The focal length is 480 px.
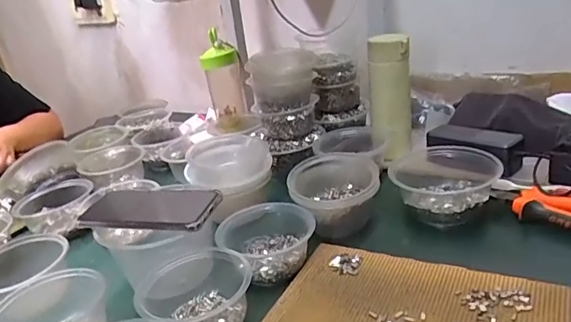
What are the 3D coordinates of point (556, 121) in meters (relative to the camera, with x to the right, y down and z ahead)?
(0.381, -0.056, 0.676)

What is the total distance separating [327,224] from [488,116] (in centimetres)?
32.3

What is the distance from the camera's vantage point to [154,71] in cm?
132.1

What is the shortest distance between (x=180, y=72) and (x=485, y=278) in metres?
1.001

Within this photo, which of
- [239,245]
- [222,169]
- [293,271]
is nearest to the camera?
[293,271]

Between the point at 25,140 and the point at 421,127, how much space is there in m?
0.813

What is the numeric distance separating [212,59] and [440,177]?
1.541 feet

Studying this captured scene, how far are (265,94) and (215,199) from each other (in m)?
0.250

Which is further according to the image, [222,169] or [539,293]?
[222,169]

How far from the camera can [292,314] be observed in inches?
18.93

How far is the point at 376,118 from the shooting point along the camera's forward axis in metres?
0.731

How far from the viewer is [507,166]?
654mm

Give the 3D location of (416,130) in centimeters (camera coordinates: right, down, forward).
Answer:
(23.4, -5.4, 85.7)

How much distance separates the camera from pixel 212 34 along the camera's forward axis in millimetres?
936

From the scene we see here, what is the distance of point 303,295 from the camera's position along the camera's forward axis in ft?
1.662

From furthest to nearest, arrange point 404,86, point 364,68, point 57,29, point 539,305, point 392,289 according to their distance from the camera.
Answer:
1. point 57,29
2. point 364,68
3. point 404,86
4. point 392,289
5. point 539,305

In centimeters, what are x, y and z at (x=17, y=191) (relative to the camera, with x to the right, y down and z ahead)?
(-42.7, 4.8, 75.5)

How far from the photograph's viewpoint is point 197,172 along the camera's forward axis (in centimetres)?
64.1

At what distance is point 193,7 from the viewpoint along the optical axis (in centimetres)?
111.2

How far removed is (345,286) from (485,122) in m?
0.371

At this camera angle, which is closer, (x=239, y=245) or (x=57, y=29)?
(x=239, y=245)

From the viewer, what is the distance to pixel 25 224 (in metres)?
0.700

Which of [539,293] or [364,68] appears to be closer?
[539,293]
